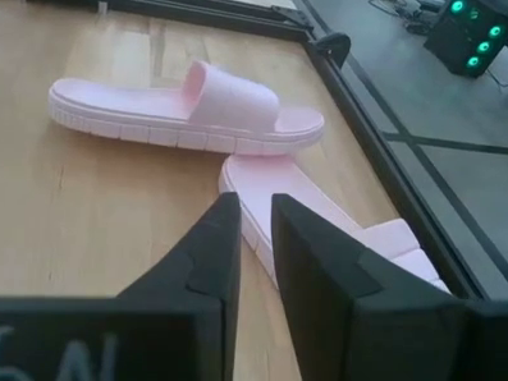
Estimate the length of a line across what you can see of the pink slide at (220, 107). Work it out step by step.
Actual size ≈ 24.7 cm
Endpoints: (50, 89), (323, 119)
Size in the image = sqrt((323 - 50)^2 + (119 - 89)^2) = 275 px
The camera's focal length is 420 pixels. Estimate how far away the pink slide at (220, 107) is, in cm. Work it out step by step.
Depth = focal length * actual size / size in the image = 420 * 24.7 / 275 = 37.7 cm
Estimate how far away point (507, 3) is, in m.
3.022
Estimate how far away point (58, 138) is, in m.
0.379
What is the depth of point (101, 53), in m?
0.506
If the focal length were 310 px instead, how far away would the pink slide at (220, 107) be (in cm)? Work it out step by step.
Depth = focal length * actual size / size in the image = 310 * 24.7 / 275 = 27.8 cm
